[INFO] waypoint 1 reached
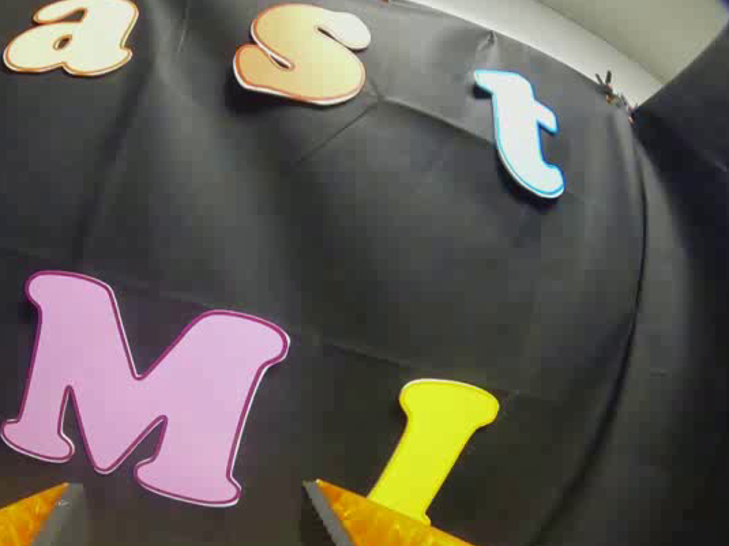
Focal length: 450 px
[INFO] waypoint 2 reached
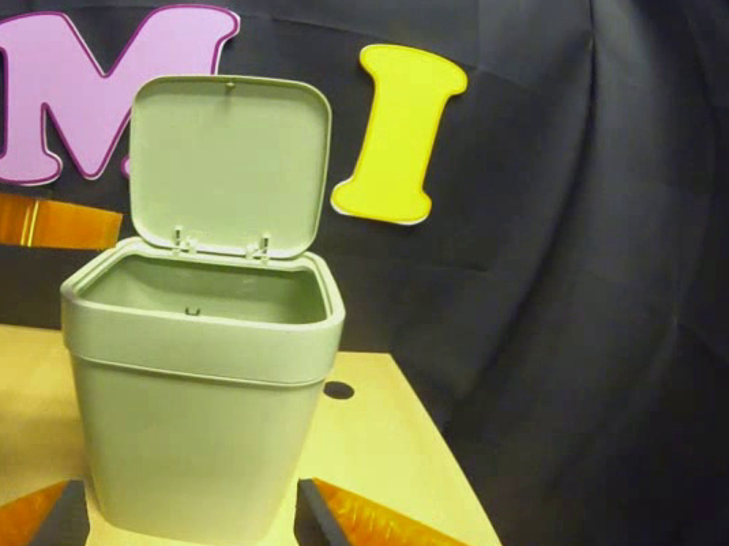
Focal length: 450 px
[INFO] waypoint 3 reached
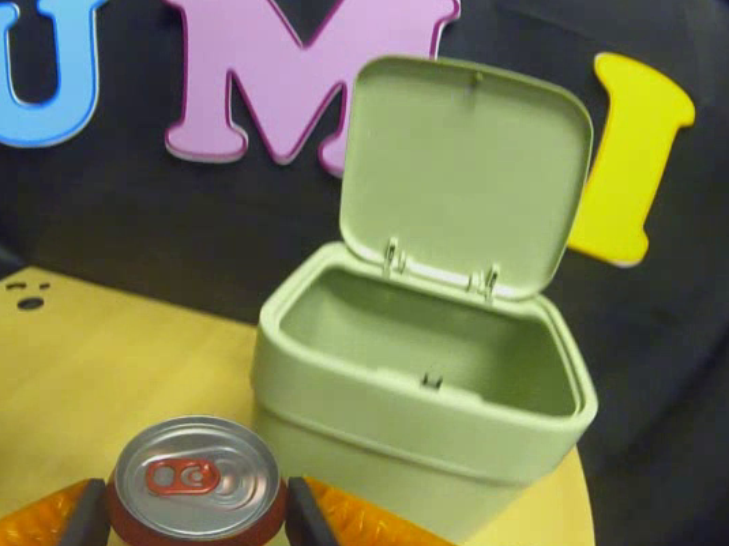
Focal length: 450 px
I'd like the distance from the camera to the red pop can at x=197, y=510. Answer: 9.9cm.
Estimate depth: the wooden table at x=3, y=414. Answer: 36.6cm.
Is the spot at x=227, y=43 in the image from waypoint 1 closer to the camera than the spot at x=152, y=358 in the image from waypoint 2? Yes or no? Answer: No.
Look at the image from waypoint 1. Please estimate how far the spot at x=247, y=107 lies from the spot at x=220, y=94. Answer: 4.7cm.
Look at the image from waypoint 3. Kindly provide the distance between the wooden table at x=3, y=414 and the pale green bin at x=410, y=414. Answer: 49.4cm.
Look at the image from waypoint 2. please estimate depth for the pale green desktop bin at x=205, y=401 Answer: 25.5cm.
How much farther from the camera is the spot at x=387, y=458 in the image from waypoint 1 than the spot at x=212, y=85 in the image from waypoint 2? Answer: 17.0cm.
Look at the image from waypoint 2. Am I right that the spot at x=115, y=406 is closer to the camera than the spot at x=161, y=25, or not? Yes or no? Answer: Yes.
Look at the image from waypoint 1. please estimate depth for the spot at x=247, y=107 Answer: 56.1cm.
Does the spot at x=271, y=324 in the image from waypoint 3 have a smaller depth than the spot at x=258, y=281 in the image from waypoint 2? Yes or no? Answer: Yes.
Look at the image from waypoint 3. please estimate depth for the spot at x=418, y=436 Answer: 19.6cm.
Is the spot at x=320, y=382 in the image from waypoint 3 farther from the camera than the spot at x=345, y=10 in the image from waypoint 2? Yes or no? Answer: No.
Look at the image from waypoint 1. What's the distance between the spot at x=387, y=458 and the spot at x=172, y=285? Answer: 37.5cm.
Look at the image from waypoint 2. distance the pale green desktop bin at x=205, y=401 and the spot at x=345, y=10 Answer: 55.6cm.
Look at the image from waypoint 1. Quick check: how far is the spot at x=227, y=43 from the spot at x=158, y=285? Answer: 44.9cm.
